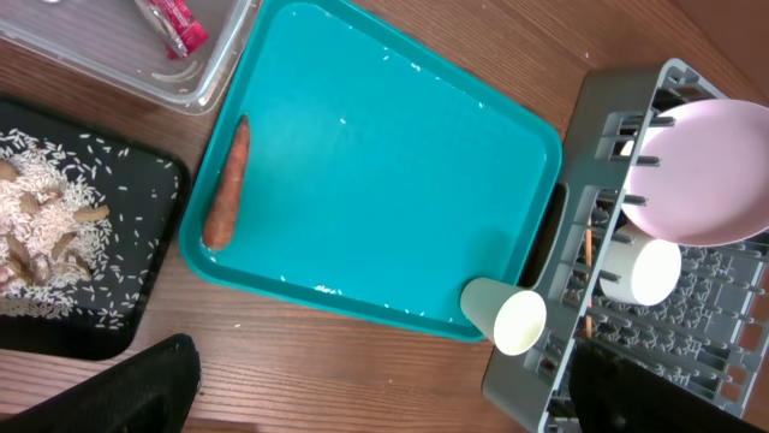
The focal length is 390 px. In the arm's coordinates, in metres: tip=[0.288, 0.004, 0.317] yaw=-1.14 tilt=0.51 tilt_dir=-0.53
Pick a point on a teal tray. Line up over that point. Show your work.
Teal tray: pixel (404, 164)
Where the gripper would land: (249, 199)
Error right in the picture ≈ 0.169 m
Error up in the picture ≈ 0.033 m
Picture right, in the arm's axes = (cos(yaw), sin(yaw)) = (cos(-1.14), sin(-1.14)) = (0.418, -0.909)
Picture up, in the arm's axes = (-sin(yaw), cos(yaw)) = (0.909, 0.418)
Move = error right × picture right + error up × picture up = 0.169 × (0.418, -0.909) + 0.033 × (0.909, 0.418) = (0.101, -0.140) m
New position = tip + move = (0.288, 0.004) + (0.101, -0.140) = (0.389, -0.136) m
Length of the move = √(0.101² + (-0.140)²) = 0.173 m
Lined up before the move (within 0.02 m)? 0.173 ≥ 0.02, so no
